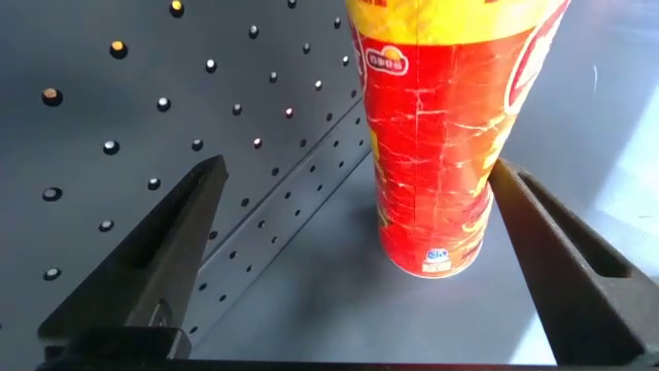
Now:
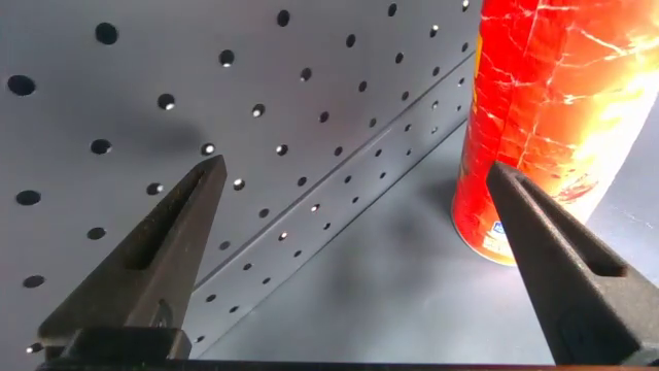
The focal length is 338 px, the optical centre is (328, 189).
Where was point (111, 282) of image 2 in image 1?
on the gripper
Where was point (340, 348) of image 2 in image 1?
[305, 337]
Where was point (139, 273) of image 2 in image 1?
on the gripper
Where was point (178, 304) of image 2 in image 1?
on the gripper
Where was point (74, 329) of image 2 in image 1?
on the gripper
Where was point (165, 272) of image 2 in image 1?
on the gripper
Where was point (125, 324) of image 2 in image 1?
on the gripper
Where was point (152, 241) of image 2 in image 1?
on the gripper
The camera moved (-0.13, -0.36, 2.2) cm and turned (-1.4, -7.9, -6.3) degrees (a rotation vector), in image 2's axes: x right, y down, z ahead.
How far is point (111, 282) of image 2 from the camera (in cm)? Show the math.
Same point in image 1: it moves with the camera, so can't triangulate
Depth by eye ≈ 7.4 cm
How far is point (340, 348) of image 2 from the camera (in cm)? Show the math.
Same point in image 1: (305, 337)
Lens distortion: small
Without the rotation = (305, 337) rotated by (1.4, 7.9, 6.3) degrees = (336, 326)
Disparity in y = 326 − 348 = -22 px
Pixels from centre = 326 − 189 = 137 px
Depth = (focal length × move down − pixels from centre × move ahead) ÷ disparity = (338 × (-0.36) − 137 × 2.2) ÷ (-22) = (-121.68 − 301.4) ÷ (-22) = -423.08 ÷ (-22) = 19.2 cm
